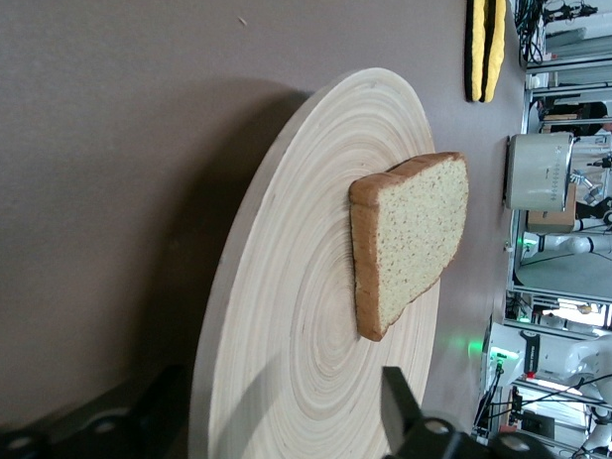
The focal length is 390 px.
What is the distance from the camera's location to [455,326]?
27.33 inches

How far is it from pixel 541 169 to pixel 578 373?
61.5 centimetres

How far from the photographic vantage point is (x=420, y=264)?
294mm

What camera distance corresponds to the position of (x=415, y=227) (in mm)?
276

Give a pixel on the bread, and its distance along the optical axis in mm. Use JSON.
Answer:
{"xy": [415, 230], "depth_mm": 277}

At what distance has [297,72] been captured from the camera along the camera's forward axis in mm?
210

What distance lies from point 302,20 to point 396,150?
0.106 m

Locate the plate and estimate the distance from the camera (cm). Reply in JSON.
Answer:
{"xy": [306, 319], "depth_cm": 21.3}

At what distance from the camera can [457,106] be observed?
1.851 feet

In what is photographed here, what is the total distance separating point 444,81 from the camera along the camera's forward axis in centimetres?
48.5

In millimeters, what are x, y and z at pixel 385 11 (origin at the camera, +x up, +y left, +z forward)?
(175, -64, 307)

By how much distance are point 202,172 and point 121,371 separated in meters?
0.080

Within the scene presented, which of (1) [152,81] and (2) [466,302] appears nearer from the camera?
(1) [152,81]

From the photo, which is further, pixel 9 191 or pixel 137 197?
pixel 137 197

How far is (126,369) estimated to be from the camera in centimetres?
13.4

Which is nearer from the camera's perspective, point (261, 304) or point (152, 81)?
point (152, 81)

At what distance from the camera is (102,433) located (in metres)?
0.104

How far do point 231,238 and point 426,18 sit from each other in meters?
0.386

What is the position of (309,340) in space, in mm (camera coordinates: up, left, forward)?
(-64, -2, 220)
